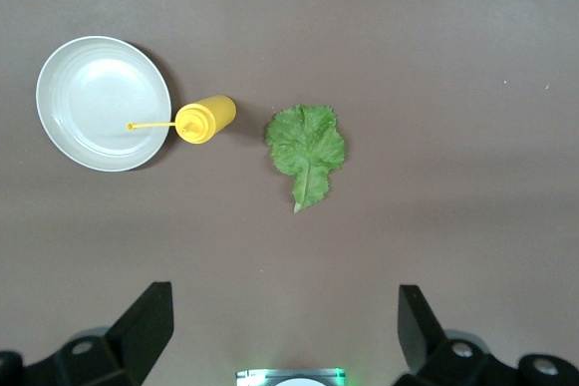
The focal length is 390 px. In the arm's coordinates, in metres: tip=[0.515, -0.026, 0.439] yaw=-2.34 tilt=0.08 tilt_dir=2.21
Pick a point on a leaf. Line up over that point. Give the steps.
Leaf: at (304, 141)
Going straight down, the gripper lands at: (307, 139)
Offset right in the picture ≈ -0.005 m
Offset up in the picture ≈ -0.002 m
Picture right, in the arm's axes = (cos(yaw), sin(yaw)) = (cos(-2.34), sin(-2.34)) = (-0.696, -0.718)
Picture up, in the arm's axes = (-sin(yaw), cos(yaw)) = (0.718, -0.696)
Move = offset right × picture right + offset up × picture up = -0.005 × (-0.696, -0.718) + (-0.002) × (0.718, -0.696) = (0.002, 0.005) m
Target = tip + move = (0.515, -0.026) + (0.002, 0.005) = (0.517, -0.021) m
Length of the move = √(0.002² + 0.005²) = 0.005 m
Lined up before the move (within 0.02 m)? 0.005 < 0.02, so yes
